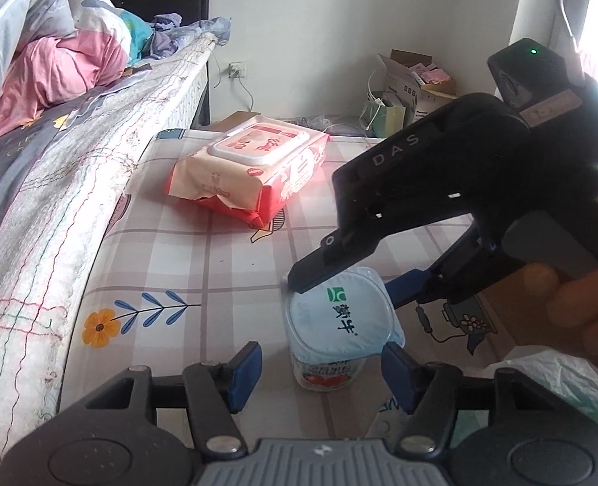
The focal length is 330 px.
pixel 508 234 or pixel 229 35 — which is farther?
pixel 229 35

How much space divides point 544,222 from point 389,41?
1.907m

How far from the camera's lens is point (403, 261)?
0.985 ft

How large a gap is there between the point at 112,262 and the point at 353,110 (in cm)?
184.1

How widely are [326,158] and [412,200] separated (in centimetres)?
32.9

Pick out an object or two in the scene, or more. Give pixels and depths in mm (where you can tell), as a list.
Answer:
- yogurt cup [338,324]: 168 mm
- checked tablecloth [213,262]: 283 mm
- crumpled plastic bag [552,386]

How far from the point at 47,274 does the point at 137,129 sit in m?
0.304

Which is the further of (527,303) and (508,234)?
(527,303)

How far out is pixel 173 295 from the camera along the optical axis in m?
0.250

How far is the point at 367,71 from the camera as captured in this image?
1.694 meters

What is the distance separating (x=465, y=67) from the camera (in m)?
1.409

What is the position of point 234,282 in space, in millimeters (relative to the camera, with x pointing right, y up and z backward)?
(-53, -32, -267)

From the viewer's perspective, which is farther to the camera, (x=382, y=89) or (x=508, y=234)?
(x=382, y=89)

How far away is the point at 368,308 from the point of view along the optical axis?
175 mm

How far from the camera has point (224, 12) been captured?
1357mm

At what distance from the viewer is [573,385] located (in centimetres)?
10.6

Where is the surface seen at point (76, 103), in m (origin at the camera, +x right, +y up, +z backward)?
(-0.523, 0.336, -0.587)

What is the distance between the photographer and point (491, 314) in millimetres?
254
